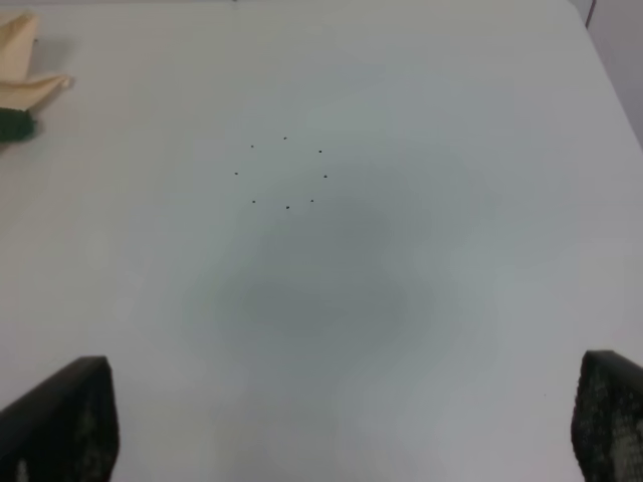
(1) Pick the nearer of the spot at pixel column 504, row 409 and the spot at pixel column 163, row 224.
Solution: spot at pixel column 504, row 409
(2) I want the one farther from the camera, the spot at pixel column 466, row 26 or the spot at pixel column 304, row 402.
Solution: spot at pixel column 466, row 26
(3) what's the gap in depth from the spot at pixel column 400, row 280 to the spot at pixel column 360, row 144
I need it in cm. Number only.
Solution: 9.6
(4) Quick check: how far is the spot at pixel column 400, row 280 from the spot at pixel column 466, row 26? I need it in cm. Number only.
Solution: 33.9
